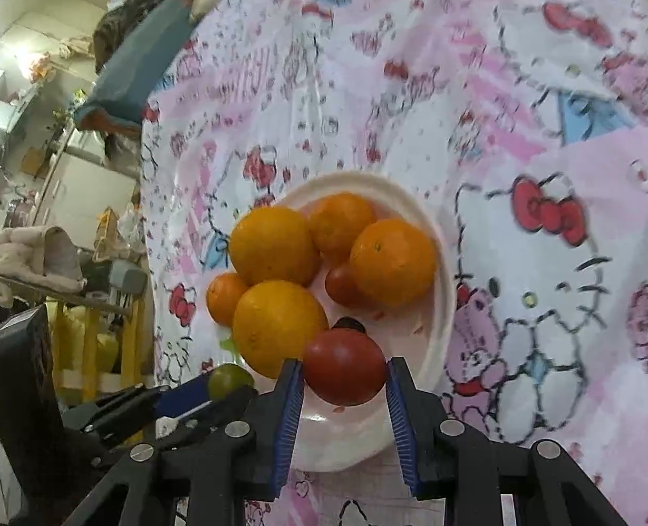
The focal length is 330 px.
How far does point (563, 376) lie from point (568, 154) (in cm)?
11.6

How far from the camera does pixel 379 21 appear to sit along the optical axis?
27.1cm

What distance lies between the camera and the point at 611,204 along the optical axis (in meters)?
0.112

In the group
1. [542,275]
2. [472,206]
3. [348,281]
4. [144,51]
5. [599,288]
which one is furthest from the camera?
[144,51]

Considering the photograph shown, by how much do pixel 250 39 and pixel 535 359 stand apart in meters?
0.526

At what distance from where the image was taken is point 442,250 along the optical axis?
0.497 feet

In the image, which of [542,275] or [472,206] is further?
[472,206]

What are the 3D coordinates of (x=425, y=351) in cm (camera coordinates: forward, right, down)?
(15.6, 5.2, 4.5)

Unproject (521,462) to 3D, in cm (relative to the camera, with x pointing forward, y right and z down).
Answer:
(5.9, 4.9, 4.9)

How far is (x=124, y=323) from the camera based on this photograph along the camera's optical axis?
4.533ft

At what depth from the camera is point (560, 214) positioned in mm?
131

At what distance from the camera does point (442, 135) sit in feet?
0.637

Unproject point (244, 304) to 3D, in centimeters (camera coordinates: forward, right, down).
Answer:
(19.4, -4.8, 2.5)

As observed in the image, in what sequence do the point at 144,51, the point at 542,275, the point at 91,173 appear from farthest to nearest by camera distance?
the point at 91,173 > the point at 144,51 > the point at 542,275

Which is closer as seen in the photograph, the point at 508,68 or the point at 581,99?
the point at 581,99

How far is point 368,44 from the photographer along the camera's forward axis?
0.886ft

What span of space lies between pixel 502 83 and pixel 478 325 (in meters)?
0.152

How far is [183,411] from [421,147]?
0.236 m

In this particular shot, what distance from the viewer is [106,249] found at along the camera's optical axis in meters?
1.764

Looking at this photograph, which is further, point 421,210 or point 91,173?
point 91,173

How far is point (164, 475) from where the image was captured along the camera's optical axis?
0.060 m

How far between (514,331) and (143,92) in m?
0.594

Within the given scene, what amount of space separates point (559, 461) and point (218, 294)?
0.225 meters
